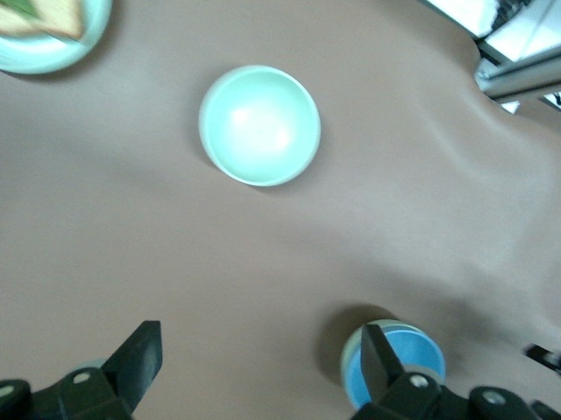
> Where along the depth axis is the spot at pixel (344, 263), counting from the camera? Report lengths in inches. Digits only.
19.2
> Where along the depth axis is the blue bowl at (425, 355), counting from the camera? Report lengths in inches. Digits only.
18.3
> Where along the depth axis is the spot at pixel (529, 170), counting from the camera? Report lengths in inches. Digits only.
19.7
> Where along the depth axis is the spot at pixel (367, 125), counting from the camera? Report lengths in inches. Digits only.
18.2
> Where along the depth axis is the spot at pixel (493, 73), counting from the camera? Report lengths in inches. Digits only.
17.8
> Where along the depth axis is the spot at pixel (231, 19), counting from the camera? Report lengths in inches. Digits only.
16.7
